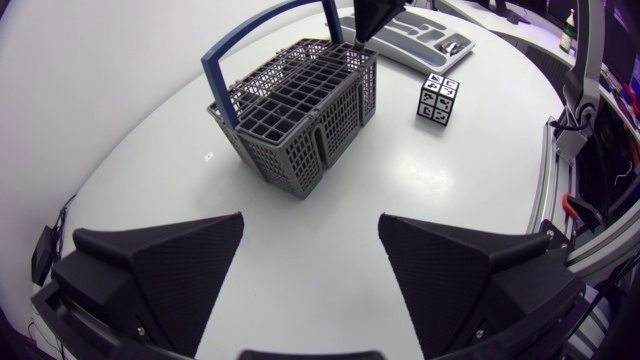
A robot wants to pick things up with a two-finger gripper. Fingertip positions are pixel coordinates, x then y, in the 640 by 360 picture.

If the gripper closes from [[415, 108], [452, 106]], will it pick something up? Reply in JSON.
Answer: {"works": false, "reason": "finger_hits_object"}

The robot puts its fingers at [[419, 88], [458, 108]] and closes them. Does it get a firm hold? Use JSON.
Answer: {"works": true}

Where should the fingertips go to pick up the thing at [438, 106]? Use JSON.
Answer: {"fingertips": [[417, 91], [459, 107]]}

